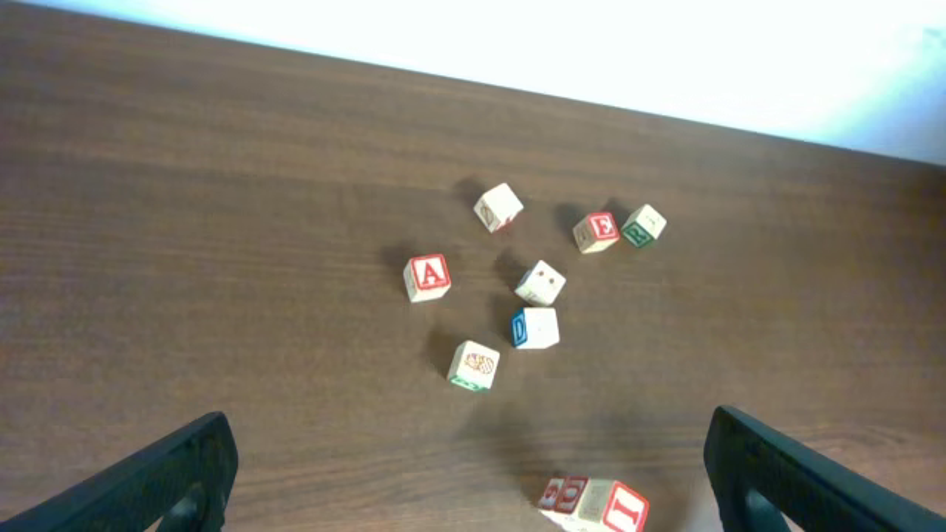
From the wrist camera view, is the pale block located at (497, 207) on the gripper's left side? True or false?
False.
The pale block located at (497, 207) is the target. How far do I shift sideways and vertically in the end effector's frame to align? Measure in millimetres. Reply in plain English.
To center the pale block located at (497, 207) on the tool axis, the gripper moves 22 mm to the right and 77 mm down.
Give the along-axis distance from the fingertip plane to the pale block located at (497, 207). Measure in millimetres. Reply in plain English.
The pale block located at (497, 207) is 364 mm ahead.
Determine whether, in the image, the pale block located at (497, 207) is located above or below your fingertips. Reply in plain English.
In the image, the pale block located at (497, 207) is above the fingertips.
